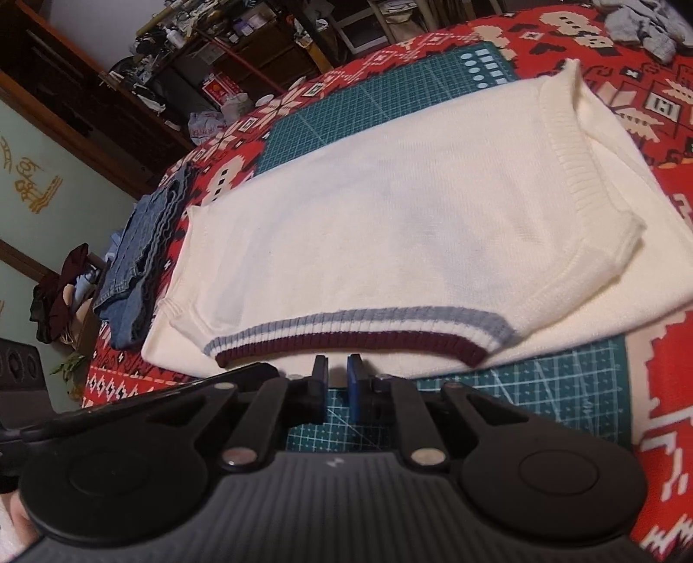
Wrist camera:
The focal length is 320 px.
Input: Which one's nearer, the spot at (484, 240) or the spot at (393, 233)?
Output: spot at (484, 240)
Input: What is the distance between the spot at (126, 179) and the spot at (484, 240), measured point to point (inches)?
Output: 79.6
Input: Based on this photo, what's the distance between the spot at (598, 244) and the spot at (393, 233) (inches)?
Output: 4.6
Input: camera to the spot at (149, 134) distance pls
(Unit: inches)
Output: 81.1
